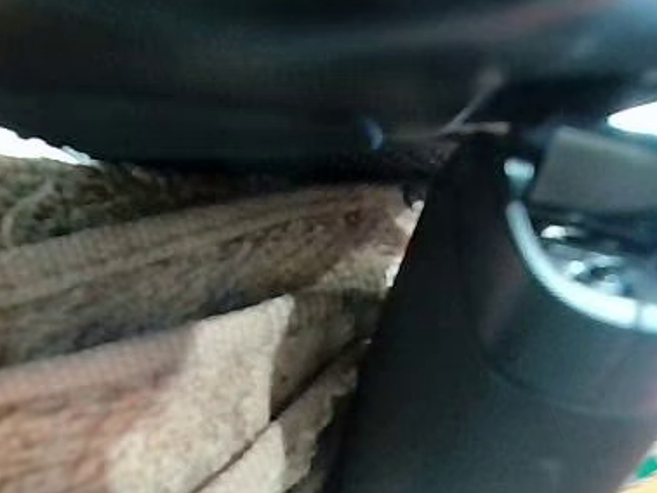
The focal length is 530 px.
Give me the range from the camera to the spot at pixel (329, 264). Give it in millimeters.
77 millimeters
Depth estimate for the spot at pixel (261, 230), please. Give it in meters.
0.071 meters
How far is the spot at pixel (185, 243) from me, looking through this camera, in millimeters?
66 millimeters
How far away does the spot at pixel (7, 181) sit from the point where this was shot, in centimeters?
6.9 centimeters
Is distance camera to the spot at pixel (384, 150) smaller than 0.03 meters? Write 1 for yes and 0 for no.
0
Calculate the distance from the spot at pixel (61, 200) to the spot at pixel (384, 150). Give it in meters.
0.042 meters
